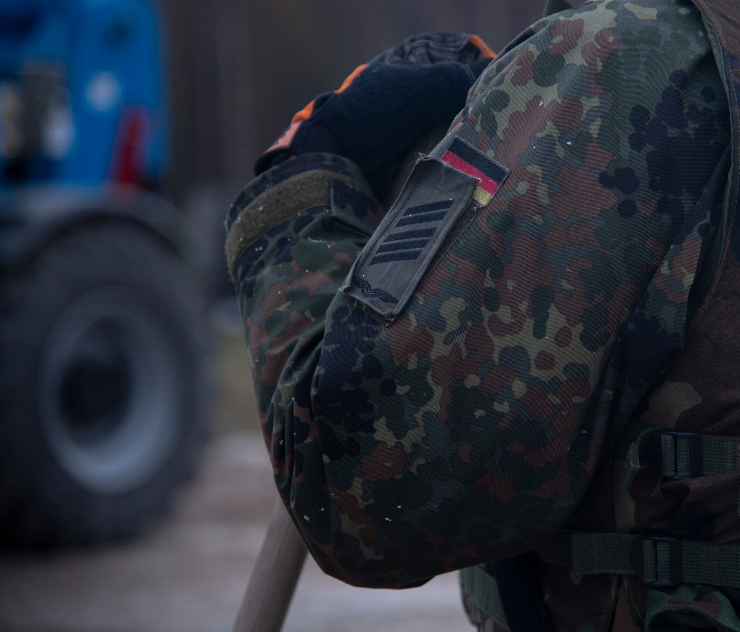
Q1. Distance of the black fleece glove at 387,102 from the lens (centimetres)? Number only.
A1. 91.5

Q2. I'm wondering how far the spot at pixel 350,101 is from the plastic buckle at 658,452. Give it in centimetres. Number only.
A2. 31.5

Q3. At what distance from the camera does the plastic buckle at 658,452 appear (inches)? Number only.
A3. 31.7

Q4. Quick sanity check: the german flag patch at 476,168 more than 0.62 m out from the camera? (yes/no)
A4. yes

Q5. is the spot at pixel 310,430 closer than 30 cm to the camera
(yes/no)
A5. no

